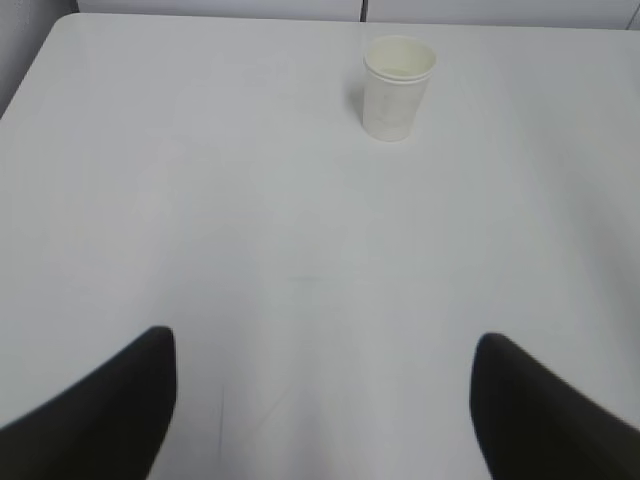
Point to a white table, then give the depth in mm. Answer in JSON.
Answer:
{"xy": [250, 230], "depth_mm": 434}

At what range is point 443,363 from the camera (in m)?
0.363

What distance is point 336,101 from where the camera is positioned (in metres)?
0.560

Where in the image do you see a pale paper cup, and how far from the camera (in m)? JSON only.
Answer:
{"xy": [397, 88], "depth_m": 0.453}

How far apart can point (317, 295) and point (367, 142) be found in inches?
7.66

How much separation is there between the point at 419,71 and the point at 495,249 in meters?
0.195

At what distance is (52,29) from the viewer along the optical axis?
628mm

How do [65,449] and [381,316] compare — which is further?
[381,316]

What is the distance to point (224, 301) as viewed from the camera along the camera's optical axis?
38.8 cm

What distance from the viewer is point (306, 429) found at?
1.079 feet

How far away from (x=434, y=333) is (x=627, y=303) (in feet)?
0.540

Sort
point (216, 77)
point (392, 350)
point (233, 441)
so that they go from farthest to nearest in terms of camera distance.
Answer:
point (216, 77)
point (392, 350)
point (233, 441)

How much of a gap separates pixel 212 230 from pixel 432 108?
28.9cm

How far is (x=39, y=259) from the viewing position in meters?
0.404

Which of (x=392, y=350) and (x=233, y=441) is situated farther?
(x=392, y=350)

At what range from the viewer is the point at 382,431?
13.01 inches

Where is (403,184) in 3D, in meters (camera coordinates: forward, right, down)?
(0.479, 0.081, -0.038)

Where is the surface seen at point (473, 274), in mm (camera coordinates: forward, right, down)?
(415, 129, 43)

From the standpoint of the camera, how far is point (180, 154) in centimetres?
49.3
